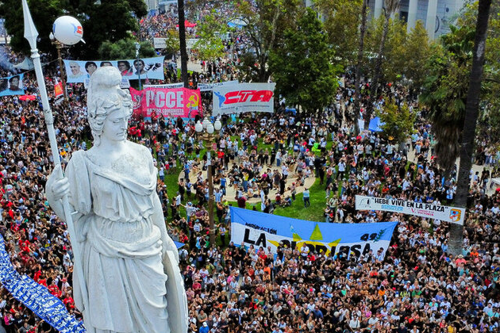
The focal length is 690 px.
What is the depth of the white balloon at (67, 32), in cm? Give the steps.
Opposite edges: (52, 30), (83, 30)
Physical size ≈ 30.1 cm
Apparent size = 83 - 52 = 31 px
Depth = focal length * physical size / apparent size = 690 * 30.1 / 31 = 670.0 cm
